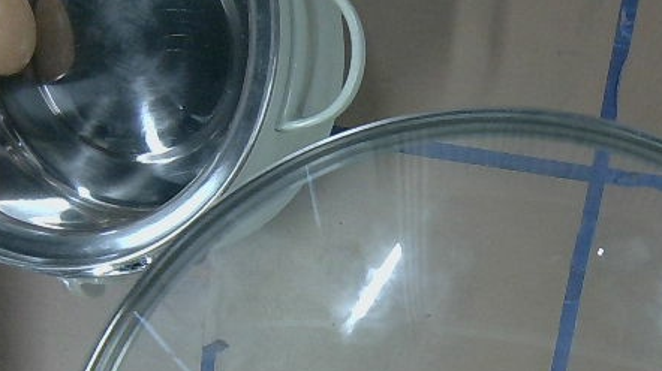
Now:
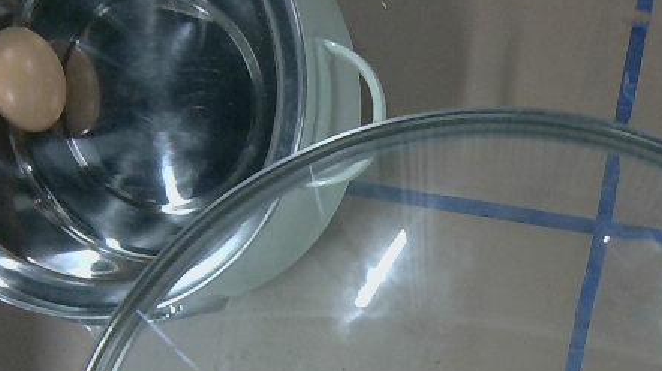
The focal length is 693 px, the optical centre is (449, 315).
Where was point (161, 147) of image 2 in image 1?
[138, 93]
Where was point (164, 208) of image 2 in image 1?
[140, 157]
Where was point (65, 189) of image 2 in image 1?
[36, 136]
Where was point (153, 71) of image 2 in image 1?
[127, 13]
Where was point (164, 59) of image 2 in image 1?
[138, 0]
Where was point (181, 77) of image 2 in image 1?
[156, 18]
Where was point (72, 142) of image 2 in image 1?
[44, 89]
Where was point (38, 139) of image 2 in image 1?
[8, 85]
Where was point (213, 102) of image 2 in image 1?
[189, 45]
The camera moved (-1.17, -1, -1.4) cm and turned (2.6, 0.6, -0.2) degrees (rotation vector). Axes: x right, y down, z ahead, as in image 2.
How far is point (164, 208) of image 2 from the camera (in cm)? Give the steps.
In image 1: (140, 157)
Lens distortion: small
Without the rotation = (140, 157) rotated by (-2.6, -0.6, 0.2) degrees = (135, 188)
Shift in x = 135 - 164 = -29 px
Pixels from centre = 135 - 449 = -314 px
Depth = (focal length · move right - pixels from centre · move ahead) / shift = (693 · (-1.17) - (-314) · (-1.4)) / (-29) = (-810.81 - 439.6) / (-29) = -1250.41 / (-29) = 43.1 cm
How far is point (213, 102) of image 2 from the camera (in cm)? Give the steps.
In image 1: (189, 45)
Lens distortion: small
Without the rotation = (189, 45) rotated by (-2.6, -0.6, 0.2) degrees = (186, 79)
Shift in x = 186 - 213 = -27 px
Pixels from centre = 186 - 449 = -263 px
Depth = (focal length · move right - pixels from centre · move ahead) / shift = (693 · (-1.17) - (-263) · (-1.4)) / (-27) = (-810.81 - 368.2) / (-27) = -1179.01 / (-27) = 43.7 cm
